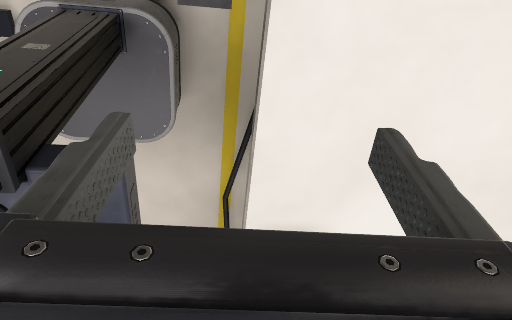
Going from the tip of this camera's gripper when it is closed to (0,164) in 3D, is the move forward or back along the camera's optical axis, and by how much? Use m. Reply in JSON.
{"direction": "forward", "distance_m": 0.329}

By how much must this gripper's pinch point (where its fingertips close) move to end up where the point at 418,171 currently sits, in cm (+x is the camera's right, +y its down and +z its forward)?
(6.0, 1.4, -3.5)

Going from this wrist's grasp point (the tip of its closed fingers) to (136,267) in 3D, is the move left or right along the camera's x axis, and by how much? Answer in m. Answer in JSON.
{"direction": "left", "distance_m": 0.022}

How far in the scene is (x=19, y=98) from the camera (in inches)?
21.11

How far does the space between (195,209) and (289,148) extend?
1274mm

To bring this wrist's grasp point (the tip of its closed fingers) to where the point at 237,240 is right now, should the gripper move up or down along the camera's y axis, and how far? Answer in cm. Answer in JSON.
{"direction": "down", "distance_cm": 2.7}

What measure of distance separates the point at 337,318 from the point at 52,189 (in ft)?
0.29

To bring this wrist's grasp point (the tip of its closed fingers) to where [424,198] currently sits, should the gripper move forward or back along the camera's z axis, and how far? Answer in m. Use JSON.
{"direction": "back", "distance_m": 0.046}

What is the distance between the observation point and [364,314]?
2.52 inches

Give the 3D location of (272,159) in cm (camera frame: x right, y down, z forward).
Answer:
(3.2, -0.1, 67.5)

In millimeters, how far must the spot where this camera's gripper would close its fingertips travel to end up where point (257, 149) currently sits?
496

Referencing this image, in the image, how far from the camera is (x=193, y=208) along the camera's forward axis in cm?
184.1

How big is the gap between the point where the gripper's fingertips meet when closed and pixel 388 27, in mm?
485

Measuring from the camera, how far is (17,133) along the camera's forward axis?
1.717 ft

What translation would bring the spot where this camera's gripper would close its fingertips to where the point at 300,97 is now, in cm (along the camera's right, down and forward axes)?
(7.8, -9.9, 44.4)

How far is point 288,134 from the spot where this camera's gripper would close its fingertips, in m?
0.49

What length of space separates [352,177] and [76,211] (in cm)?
66.1

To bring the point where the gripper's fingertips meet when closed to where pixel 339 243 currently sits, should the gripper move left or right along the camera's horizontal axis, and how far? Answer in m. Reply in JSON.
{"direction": "right", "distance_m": 0.019}

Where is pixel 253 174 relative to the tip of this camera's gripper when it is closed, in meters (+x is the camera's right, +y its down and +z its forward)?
(-0.005, 0.038, 0.528)

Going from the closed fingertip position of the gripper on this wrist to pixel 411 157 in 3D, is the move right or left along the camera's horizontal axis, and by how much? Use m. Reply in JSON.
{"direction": "right", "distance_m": 0.061}
